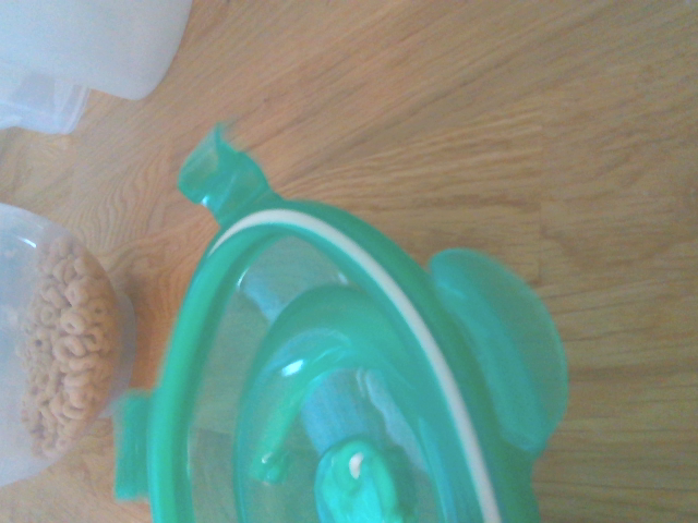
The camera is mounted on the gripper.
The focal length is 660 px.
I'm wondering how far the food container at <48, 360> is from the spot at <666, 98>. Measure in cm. 30.7
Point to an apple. can't see any apple
